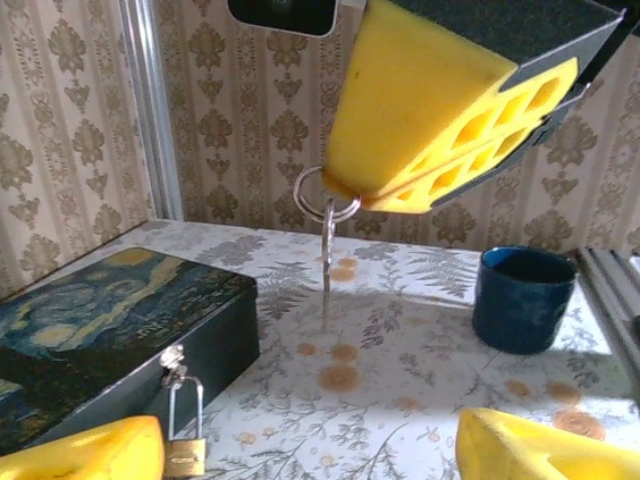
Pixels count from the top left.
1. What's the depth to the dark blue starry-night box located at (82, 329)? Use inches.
I'd say 13.7 in.
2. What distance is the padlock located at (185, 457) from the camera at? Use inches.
12.5 in, roughly.
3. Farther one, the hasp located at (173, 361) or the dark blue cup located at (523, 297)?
That would be the dark blue cup.
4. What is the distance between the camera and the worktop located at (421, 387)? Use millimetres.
Roughly 406 mm.
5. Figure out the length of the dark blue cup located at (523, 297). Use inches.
Around 4.5 in long.
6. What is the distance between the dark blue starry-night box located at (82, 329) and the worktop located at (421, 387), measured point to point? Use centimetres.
Close to 29.6 cm.
